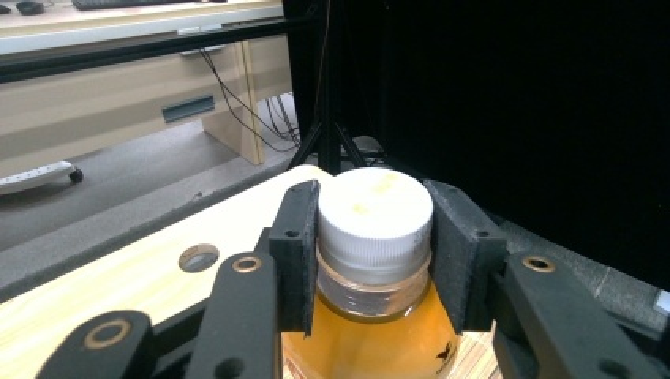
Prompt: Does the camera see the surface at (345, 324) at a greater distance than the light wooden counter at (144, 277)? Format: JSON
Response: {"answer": false}

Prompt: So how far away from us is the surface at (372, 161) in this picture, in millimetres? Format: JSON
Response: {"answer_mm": 1708}

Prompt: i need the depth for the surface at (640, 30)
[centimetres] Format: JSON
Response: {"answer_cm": 82.8}

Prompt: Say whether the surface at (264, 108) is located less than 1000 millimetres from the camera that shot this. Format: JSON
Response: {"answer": false}

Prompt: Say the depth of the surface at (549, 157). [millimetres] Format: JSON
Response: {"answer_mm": 1100}

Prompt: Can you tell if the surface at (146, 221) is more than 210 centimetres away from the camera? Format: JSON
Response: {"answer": false}

